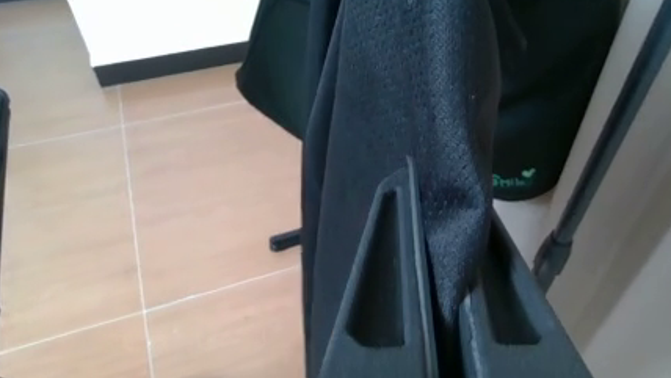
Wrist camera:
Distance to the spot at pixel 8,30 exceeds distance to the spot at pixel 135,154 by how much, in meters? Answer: 0.54 m
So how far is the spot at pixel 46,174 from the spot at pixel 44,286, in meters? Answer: 0.44 m
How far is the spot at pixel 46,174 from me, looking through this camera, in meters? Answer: 1.71 m
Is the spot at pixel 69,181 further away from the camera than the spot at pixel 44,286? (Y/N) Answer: Y
